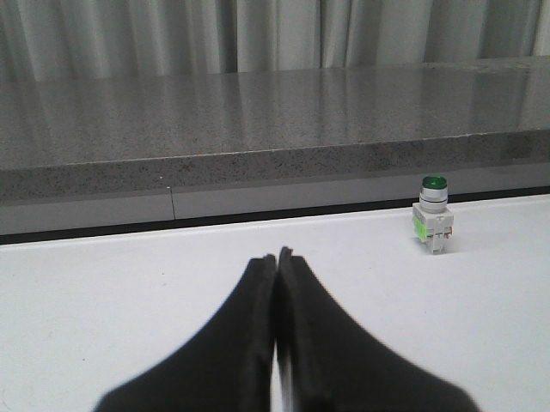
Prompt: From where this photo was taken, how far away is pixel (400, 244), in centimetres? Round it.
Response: 48

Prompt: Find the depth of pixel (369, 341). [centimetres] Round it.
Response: 8

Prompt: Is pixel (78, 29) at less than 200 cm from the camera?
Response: yes

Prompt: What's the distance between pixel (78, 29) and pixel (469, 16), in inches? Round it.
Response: 40

